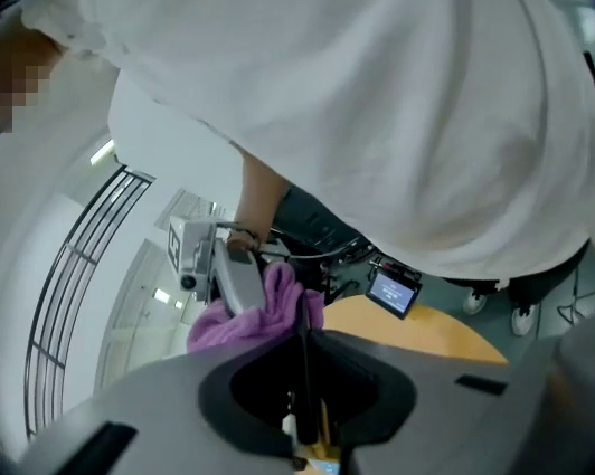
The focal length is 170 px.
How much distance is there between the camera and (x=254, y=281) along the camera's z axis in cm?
13.6

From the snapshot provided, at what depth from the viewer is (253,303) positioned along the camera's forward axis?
0.119 metres

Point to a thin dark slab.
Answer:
(303, 355)

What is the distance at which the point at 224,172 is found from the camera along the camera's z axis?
198.5 centimetres

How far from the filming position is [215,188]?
2.253 m

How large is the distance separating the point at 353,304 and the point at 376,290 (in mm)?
178

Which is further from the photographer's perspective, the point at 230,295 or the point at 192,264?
the point at 192,264

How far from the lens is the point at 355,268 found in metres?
1.534

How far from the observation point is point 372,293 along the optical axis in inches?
13.87

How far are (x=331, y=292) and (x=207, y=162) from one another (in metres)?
2.128

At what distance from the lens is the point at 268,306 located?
0.119 m

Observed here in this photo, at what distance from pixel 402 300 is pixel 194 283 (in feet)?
1.255

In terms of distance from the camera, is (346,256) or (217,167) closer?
(346,256)

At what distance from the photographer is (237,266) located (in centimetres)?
14.4

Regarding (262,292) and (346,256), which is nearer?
(262,292)

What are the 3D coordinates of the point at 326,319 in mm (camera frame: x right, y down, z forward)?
(106, 306, 583)

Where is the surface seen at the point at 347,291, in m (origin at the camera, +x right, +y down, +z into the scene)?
(0.489, 0.529, 1.567)

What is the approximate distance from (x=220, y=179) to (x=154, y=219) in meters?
1.147
